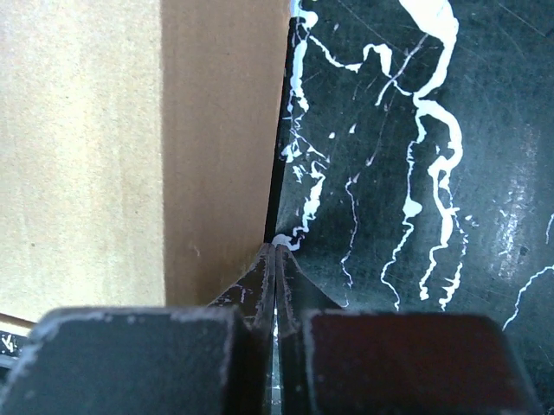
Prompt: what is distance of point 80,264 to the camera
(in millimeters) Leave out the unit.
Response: 112

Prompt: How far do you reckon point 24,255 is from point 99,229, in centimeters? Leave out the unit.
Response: 3.6

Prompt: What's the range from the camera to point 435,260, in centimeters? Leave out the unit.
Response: 13.9

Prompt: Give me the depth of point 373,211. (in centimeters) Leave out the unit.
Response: 13.9

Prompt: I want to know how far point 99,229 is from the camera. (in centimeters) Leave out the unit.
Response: 10.6

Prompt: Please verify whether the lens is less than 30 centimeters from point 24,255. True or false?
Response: True.

